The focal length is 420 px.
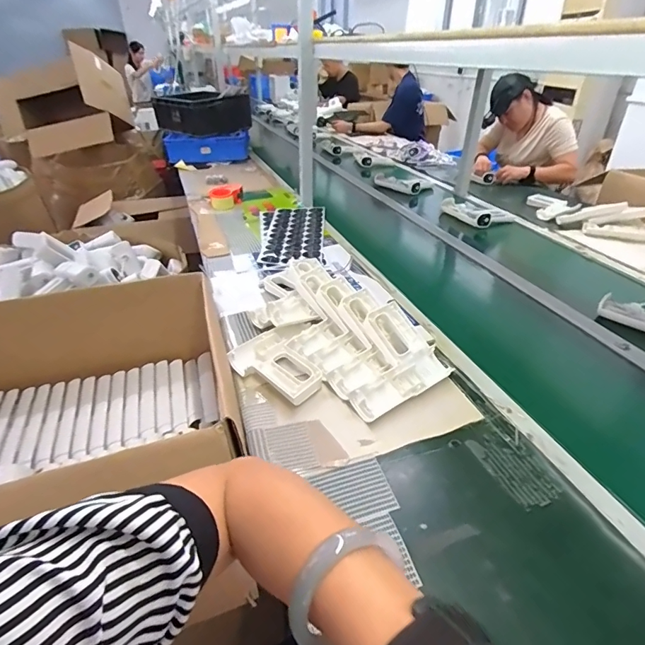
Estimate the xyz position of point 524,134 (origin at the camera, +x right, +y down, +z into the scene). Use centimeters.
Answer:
(92.9, -86.7, 194.4)

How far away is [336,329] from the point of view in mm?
914

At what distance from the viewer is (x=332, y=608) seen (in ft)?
0.710

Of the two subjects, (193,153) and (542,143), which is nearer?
(542,143)

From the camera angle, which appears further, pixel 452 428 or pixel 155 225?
pixel 155 225

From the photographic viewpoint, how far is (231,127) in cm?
230.8

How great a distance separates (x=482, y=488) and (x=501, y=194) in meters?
1.573

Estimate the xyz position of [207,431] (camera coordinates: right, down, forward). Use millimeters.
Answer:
(-142, 135, 522)

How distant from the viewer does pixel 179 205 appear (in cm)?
262.6

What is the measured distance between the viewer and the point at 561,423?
2.264 metres

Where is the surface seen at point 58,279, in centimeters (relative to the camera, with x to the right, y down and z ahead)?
(-83.0, -13.4, 132.8)

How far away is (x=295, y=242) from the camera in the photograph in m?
1.327

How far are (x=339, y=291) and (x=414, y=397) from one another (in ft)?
0.944

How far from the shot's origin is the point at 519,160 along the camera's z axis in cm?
196.1

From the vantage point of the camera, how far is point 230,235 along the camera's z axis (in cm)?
140.5

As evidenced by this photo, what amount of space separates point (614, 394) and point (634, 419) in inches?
5.61

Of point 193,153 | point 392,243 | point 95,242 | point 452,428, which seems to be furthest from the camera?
point 392,243

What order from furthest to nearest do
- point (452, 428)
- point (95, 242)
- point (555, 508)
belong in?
1. point (95, 242)
2. point (452, 428)
3. point (555, 508)

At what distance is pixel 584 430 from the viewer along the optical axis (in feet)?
7.241

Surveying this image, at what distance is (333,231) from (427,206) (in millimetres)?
746

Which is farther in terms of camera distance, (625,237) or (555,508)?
(625,237)

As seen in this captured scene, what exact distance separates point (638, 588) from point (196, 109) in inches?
94.64

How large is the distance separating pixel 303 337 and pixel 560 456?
19.19 inches
